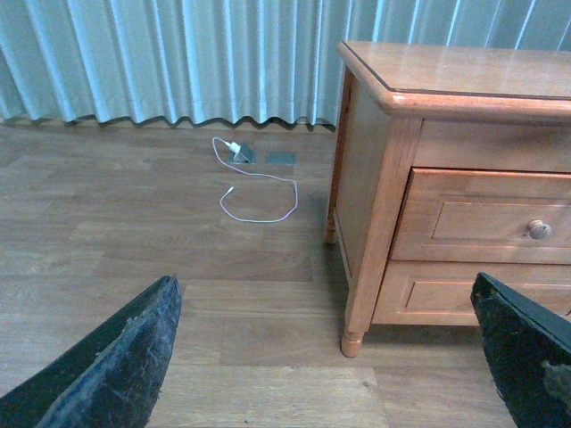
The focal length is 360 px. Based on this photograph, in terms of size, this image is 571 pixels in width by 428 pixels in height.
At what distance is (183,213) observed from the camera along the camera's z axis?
1.073m

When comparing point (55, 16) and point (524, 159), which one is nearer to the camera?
point (524, 159)

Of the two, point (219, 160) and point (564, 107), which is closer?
point (564, 107)

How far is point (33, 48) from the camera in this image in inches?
57.27

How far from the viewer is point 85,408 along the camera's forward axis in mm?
65

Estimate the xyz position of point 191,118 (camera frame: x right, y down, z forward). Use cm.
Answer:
(-43.1, -46.5, 163.3)

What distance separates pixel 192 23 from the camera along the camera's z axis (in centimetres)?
142.3

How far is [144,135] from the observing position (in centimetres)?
156.0

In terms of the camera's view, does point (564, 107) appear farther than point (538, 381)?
Yes

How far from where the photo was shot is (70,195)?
3.694 feet

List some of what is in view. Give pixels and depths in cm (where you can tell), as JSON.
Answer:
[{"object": "small white plug", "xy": [234, 148], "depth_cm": 140.9}, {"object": "thin white cable", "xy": [265, 176]}, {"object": "wooden floor", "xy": [134, 223], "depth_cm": 102.5}, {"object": "pale blue curtain", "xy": [177, 53], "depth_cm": 147.7}]

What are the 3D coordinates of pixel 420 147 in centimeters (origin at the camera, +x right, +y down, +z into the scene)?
(16.2, -8.6, 42.4)

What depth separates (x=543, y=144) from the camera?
42.2 centimetres

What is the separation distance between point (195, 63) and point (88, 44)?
43.5 centimetres

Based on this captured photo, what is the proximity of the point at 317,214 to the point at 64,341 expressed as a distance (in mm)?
718

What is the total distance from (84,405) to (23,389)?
1.0cm

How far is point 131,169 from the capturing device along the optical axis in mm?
1288

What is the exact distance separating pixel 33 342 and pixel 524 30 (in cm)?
186.4
